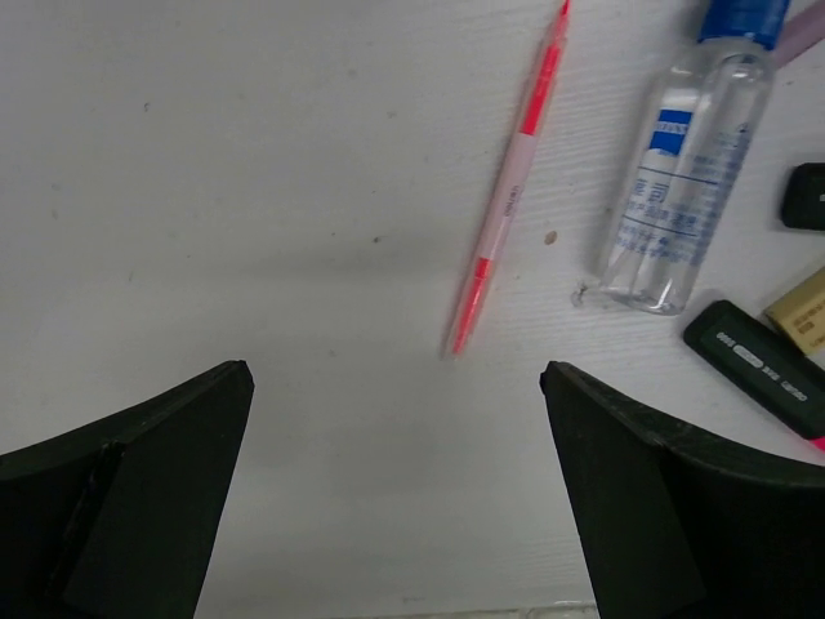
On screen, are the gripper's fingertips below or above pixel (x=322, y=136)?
Below
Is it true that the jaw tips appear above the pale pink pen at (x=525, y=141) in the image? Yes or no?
No
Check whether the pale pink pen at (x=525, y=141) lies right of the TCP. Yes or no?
Yes
